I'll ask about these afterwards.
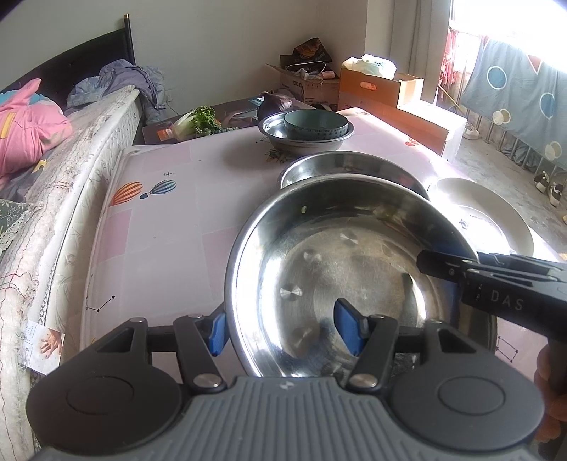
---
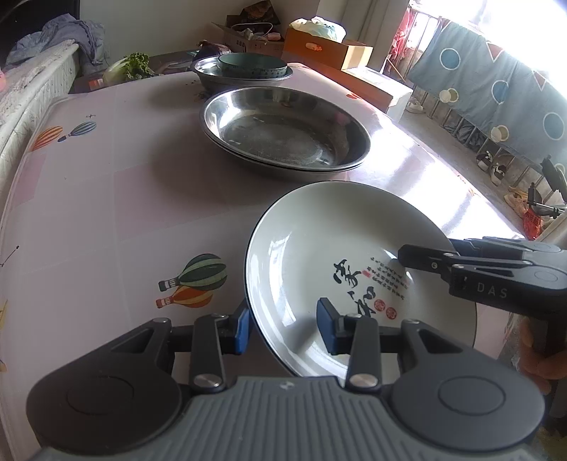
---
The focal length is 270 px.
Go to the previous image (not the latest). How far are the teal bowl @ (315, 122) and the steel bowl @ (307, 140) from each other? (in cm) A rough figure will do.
Approx. 8 centimeters
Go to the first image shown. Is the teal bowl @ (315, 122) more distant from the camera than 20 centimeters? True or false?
True
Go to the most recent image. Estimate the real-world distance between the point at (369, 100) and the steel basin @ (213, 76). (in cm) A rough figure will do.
Approx. 82 centimeters
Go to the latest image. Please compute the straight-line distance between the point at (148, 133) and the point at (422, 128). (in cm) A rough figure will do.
Approx. 216 centimeters
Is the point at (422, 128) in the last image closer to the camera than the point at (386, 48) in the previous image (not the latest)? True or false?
False
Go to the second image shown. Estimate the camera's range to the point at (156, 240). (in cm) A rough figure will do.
Approx. 19 centimeters
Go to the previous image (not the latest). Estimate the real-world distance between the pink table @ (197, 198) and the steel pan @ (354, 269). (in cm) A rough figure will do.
Approx. 26 centimeters
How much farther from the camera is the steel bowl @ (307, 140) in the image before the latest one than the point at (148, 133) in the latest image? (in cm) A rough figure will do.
13 centimeters
